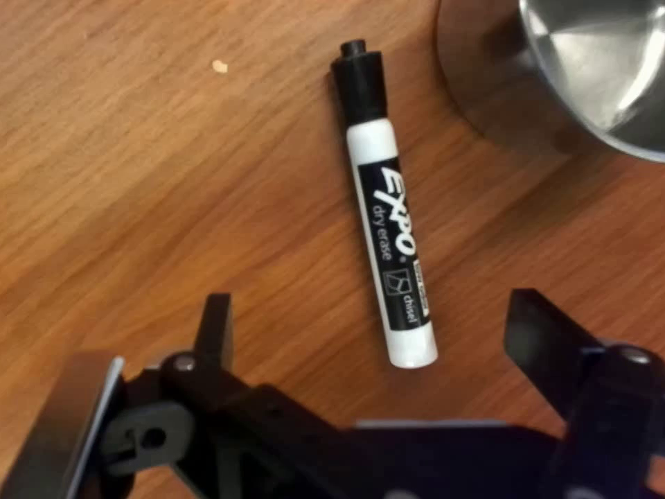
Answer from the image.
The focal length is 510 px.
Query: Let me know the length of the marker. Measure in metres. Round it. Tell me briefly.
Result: It measures roughly 0.12 m.
